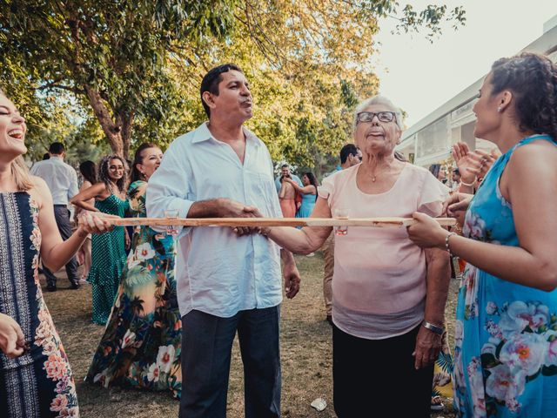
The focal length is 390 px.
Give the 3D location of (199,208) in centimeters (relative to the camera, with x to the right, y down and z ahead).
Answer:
(-43, 0, 210)

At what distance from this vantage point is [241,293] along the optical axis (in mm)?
2238

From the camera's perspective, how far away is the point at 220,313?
7.09 feet

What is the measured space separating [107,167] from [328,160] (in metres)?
46.2

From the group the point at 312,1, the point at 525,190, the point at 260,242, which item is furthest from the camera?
the point at 312,1

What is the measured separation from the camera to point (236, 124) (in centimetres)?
244

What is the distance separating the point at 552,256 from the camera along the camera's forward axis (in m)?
1.39

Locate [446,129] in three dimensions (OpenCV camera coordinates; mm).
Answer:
(5023, -2388, 11648)

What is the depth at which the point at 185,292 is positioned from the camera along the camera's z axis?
2246mm

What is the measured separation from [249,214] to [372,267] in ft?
2.50

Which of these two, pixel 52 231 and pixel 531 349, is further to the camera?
pixel 52 231

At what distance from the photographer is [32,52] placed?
6.46 metres

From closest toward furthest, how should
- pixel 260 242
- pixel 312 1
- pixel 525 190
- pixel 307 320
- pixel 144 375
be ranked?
pixel 525 190 < pixel 260 242 < pixel 144 375 < pixel 307 320 < pixel 312 1

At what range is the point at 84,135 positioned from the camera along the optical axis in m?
16.5

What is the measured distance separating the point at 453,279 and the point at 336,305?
6.99 metres

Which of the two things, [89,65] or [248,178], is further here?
[89,65]

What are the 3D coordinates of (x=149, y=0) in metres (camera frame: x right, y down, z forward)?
(-1.58, -2.55, 4.76)

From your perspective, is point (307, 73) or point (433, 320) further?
point (307, 73)

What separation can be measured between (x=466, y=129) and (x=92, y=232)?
1030 centimetres

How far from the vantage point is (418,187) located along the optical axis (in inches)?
87.1

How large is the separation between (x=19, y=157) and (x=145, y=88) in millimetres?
5975

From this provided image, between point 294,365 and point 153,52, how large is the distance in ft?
17.7

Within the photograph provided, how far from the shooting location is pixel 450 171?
1031 cm
